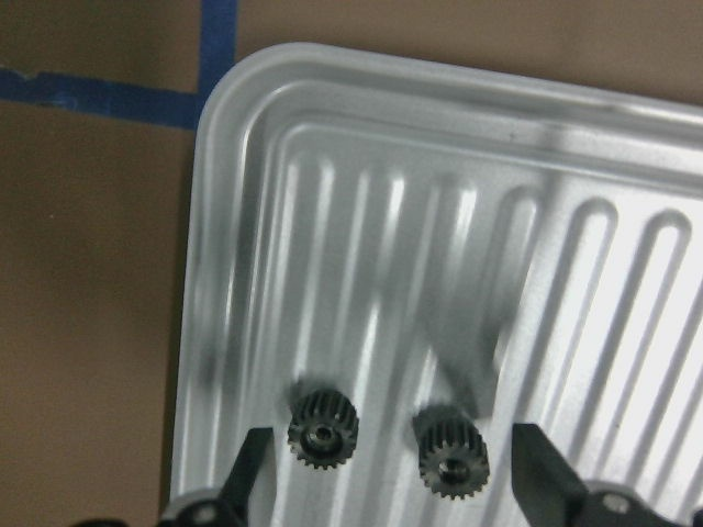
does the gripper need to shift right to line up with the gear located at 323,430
no
